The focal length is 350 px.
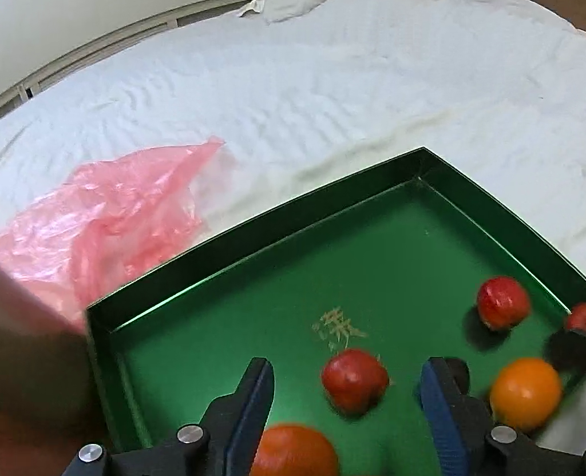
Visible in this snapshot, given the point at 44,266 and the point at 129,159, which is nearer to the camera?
the point at 44,266

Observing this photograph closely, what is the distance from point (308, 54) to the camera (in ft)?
1.892

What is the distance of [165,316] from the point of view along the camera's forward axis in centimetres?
23.3

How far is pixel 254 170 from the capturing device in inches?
12.81

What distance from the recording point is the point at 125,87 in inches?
25.41

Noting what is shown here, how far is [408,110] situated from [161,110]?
0.359 m

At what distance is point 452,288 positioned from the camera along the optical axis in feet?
0.719

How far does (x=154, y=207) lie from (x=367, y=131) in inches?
8.97

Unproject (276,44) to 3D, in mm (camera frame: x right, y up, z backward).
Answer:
(-48, 408, -664)

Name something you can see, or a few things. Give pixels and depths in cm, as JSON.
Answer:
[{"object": "white bed", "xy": [399, 79], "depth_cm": 45.5}, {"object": "green tray", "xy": [159, 290], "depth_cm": 23.5}, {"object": "red apple", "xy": [354, 380], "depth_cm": 16.2}]

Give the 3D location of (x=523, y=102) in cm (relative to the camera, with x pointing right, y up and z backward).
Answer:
(31.0, 20.1, -38.7)

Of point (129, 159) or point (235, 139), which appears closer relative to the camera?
point (129, 159)

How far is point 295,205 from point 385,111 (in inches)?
8.23

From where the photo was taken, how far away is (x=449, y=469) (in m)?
0.063

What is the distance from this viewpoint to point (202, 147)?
0.328 meters

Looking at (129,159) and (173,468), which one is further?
(129,159)

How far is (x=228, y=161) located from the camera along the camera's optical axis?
345mm

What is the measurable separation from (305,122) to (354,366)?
0.301m
